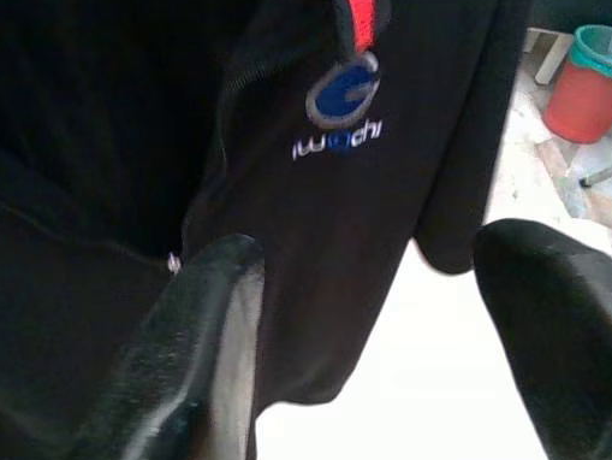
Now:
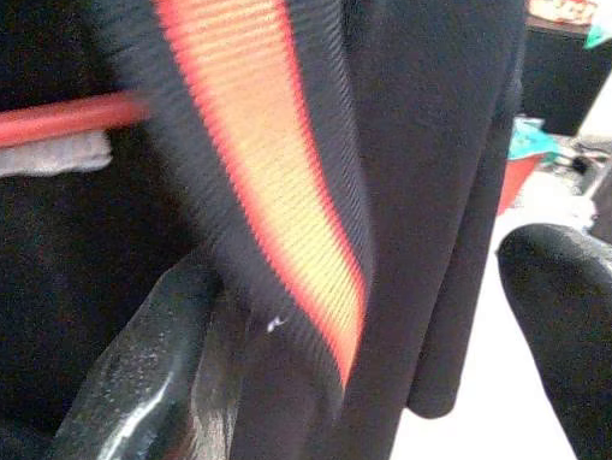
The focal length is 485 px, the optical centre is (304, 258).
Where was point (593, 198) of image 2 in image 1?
out of view
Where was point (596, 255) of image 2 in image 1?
on the gripper
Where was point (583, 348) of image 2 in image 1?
on the gripper
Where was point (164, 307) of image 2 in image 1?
on the gripper
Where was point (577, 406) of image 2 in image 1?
on the gripper
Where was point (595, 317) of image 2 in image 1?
on the gripper
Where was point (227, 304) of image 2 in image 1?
on the gripper
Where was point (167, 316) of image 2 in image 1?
on the gripper
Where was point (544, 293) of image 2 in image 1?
on the gripper
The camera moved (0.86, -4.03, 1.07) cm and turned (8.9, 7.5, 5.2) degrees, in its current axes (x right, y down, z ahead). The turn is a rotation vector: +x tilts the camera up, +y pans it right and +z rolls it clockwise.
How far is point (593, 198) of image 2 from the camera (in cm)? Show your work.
Same point in image 1: out of view, so can't triangulate
Depth ~ 90.9 cm
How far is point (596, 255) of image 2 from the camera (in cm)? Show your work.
Same point in image 1: it moves with the camera, so can't triangulate
Depth ~ 7.6 cm
